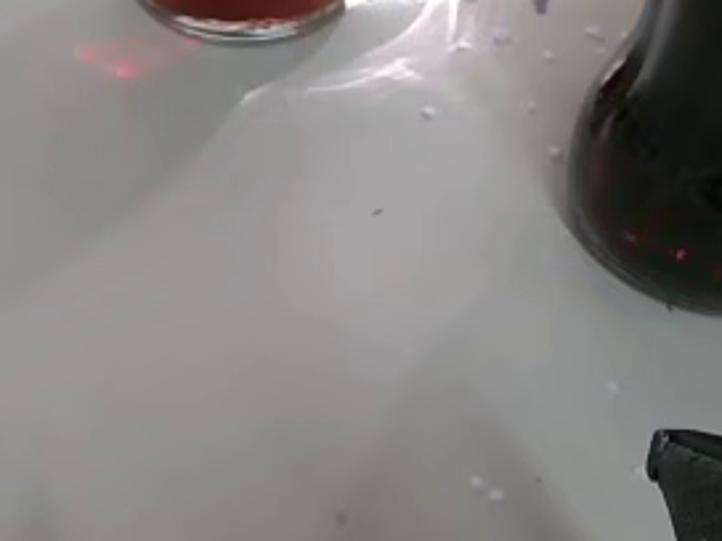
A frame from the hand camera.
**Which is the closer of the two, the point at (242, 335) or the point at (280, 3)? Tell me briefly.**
The point at (242, 335) is in front.

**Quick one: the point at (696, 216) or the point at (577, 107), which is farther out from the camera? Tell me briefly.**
Probably the point at (577, 107).

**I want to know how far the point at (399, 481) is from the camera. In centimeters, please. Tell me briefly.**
That's 17.3 cm.

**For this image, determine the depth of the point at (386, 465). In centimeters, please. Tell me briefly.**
Looks like 17.5 cm.

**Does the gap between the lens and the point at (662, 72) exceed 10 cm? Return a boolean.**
True

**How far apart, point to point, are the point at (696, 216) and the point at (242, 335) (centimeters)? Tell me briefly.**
Around 8.1 cm.

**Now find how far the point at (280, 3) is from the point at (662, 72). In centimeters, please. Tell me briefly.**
It comes to 8.6 cm.

